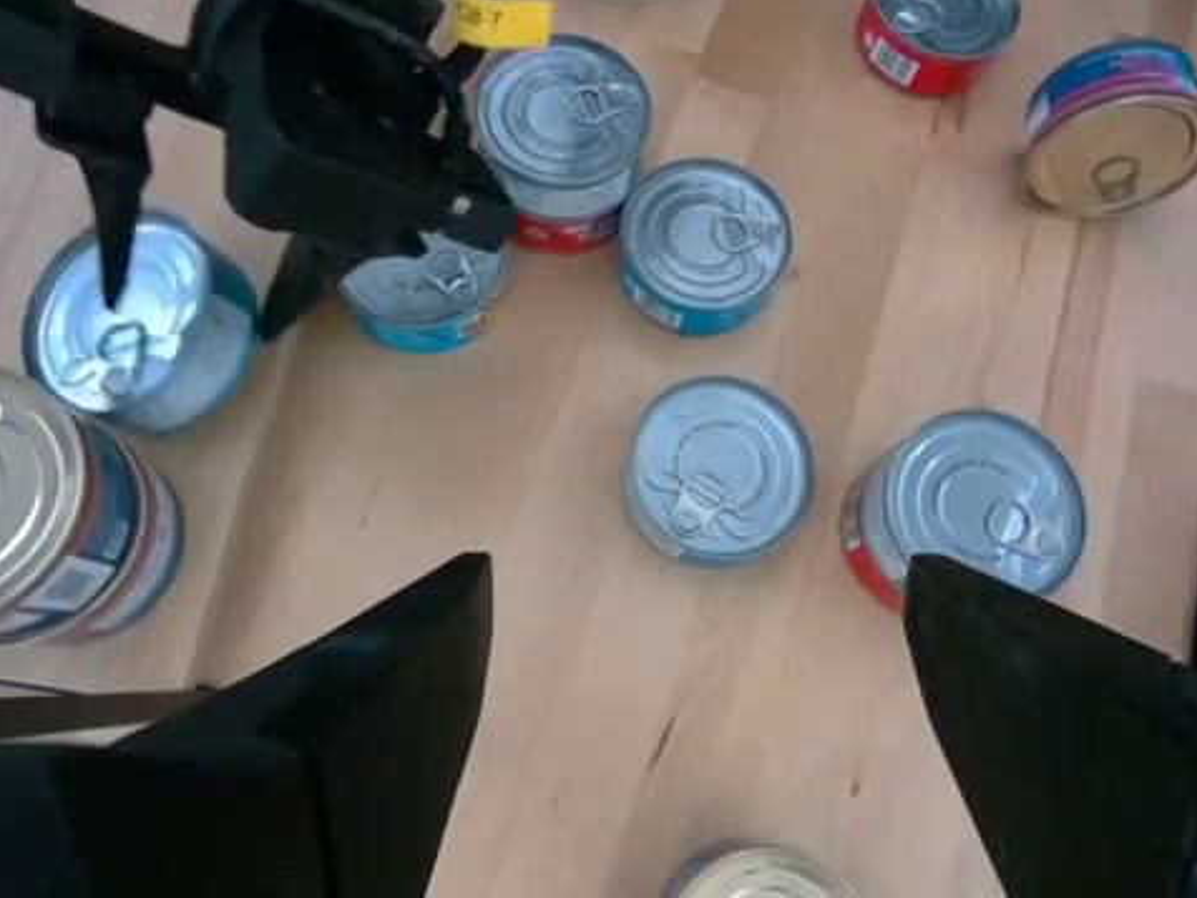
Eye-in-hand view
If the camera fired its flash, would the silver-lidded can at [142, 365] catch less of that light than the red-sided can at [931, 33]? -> No.
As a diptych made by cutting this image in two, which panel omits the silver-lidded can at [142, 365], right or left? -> Right.
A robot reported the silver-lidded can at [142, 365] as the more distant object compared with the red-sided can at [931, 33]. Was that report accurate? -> No.
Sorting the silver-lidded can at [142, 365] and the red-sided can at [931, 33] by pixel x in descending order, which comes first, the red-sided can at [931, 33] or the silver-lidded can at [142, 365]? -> The red-sided can.
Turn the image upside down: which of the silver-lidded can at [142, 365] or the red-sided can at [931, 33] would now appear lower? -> The red-sided can.
